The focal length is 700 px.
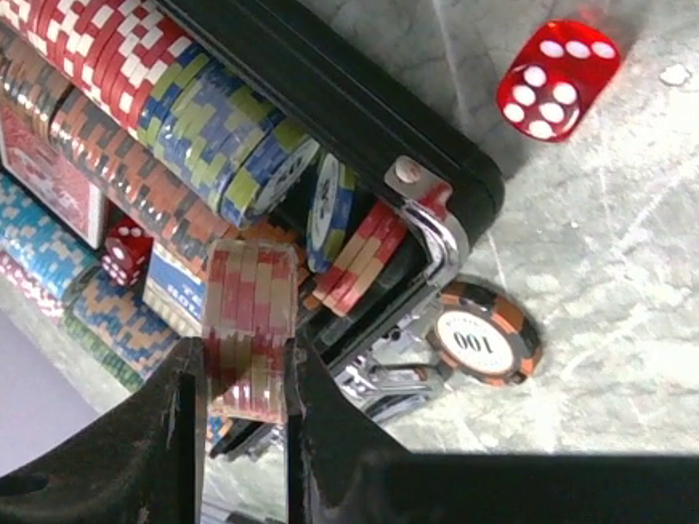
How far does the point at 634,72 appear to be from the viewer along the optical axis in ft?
0.479

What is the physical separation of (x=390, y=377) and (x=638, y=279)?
0.298 ft

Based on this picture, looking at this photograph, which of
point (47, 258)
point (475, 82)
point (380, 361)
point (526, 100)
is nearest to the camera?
point (526, 100)

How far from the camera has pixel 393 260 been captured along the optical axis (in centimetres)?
16.8

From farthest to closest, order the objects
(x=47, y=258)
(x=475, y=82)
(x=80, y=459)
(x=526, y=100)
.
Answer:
(x=47, y=258), (x=475, y=82), (x=526, y=100), (x=80, y=459)

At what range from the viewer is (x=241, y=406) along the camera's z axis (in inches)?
5.78

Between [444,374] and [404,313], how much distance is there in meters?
0.082

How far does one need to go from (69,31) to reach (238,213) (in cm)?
6.4

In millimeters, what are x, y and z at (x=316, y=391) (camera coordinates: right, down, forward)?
(-5, 20, 108)

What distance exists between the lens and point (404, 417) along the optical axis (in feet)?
1.006

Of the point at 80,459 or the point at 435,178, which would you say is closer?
the point at 80,459

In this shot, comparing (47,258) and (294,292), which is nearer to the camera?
(294,292)

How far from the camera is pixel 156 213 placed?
0.690 feet

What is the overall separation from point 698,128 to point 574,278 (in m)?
0.057

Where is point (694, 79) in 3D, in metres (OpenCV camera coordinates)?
(0.066, -0.035, 0.140)

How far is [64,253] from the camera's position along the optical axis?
0.331 metres

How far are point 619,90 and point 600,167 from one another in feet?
0.068

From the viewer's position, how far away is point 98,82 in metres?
0.176

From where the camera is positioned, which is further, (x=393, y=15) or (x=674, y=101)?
(x=393, y=15)

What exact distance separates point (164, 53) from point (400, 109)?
0.060 m

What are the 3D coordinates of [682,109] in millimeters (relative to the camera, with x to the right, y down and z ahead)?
(66, -30, 146)

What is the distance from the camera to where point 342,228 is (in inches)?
6.73

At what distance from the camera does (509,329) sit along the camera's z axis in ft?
0.700
